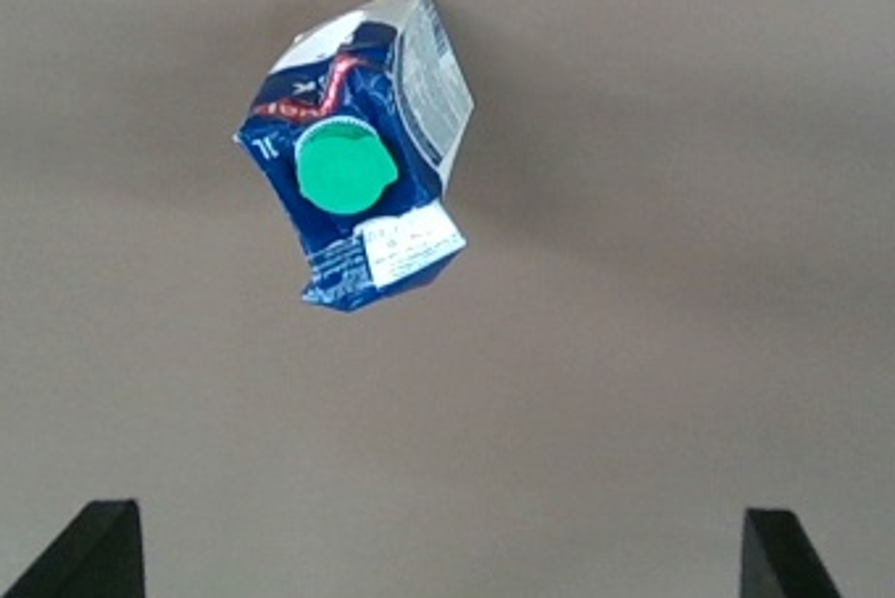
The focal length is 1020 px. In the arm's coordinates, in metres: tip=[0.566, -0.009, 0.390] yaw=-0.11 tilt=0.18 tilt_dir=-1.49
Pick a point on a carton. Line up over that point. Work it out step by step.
Carton: pixel (354, 154)
Spot straight below the gripper: (464, 60)
Gap right in the picture ≈ -0.037 m
Gap up in the picture ≈ 0.006 m, after correcting for the viewing angle (in raw pixels, the point is below the landing spot)
Picture right, in the arm's axes = (cos(yaw), sin(yaw)) = (cos(-0.11), sin(-0.11)) = (0.994, -0.110)
Picture up, in the arm's axes = (-sin(yaw), cos(yaw)) = (0.110, 0.994)
Move = gap right * picture right + gap up * picture up = -0.037 * (0.994, -0.110) + 0.006 * (0.110, 0.994) = (-0.036, 0.010) m
Target = tip + move = (0.566, -0.009) + (-0.036, 0.010) = (0.530, 0.001) m
Distance to move = sqrt((-0.036)^2 + 0.010^2) = 0.037 m
Lined up to begin with (within 0.02 m)? 0.037 >= 0.02, so no
